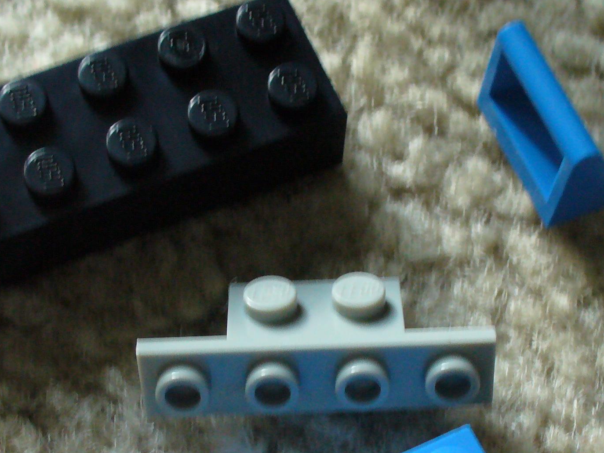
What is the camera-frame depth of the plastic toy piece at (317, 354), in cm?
12.2
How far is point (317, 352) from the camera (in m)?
0.117
